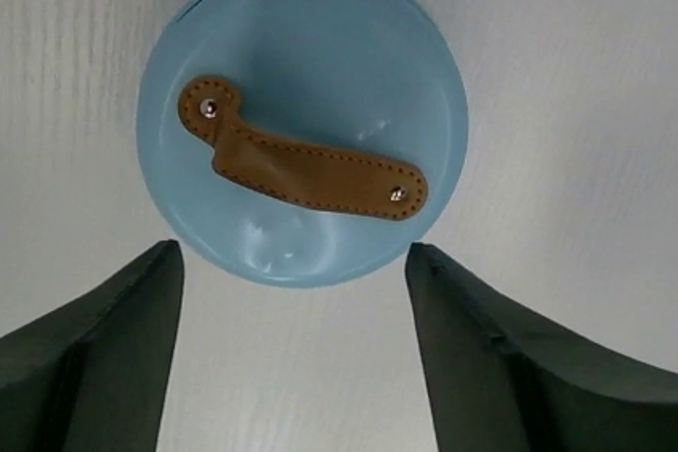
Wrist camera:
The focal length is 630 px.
Input: How far ahead along the tool axis is the brown strap from the TCP? (Unit: centimeters)
Output: 3.7 centimetres
Input: How far must I push the gripper forward so the fingertips line up with the round blue lid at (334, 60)? (Unit: centimeters)
Output: 6.3 centimetres
Input: Is the gripper lined up with the round blue lid to within 3 centimetres? (Y/N)
Output: Y
